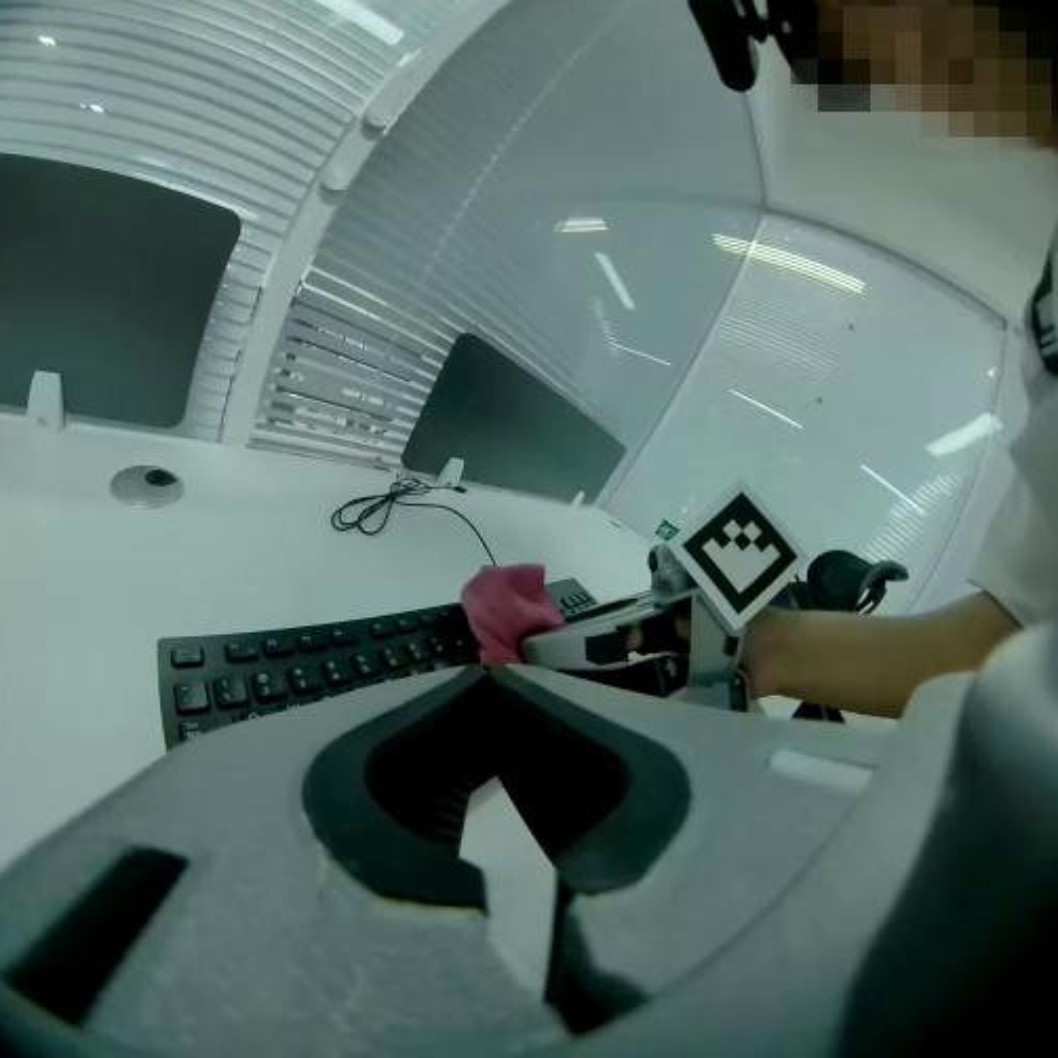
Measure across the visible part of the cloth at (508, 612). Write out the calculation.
Actual span ≈ 6.6 cm
Edge pixels: (471, 625), (550, 598)
Span in the image = √((550 - 471)² + (625 - 598)²) = 83 px
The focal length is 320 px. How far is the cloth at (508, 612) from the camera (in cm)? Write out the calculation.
Depth = focal length × actual span / span in the image = 320 × 6.6 / 83 = 25.4 cm
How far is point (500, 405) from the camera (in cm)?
56.0
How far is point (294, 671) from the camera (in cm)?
14.4
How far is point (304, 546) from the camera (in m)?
0.266
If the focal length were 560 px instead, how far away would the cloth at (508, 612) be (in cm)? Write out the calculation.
Depth = focal length × actual span / span in the image = 560 × 6.6 / 83 = 44.5 cm
